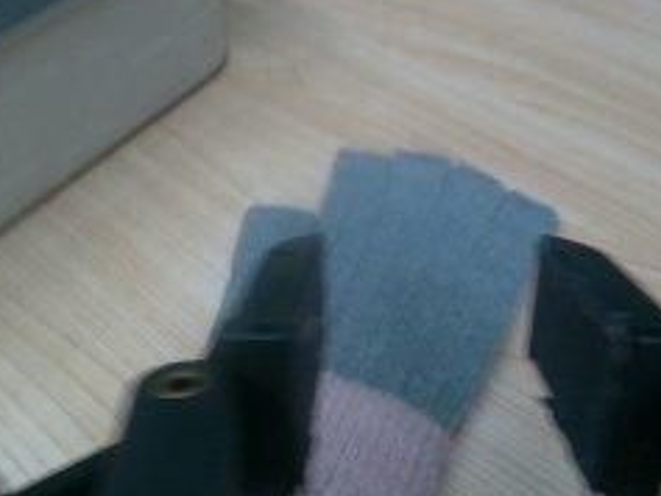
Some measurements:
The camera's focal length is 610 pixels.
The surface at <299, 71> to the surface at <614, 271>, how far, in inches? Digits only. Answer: 9.4
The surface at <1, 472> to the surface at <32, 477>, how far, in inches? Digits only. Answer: 0.4
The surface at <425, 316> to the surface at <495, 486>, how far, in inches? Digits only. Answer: 2.3
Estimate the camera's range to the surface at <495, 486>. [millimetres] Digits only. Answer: 180
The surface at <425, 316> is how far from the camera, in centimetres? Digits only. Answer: 20.4
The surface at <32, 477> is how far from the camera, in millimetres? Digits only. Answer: 192
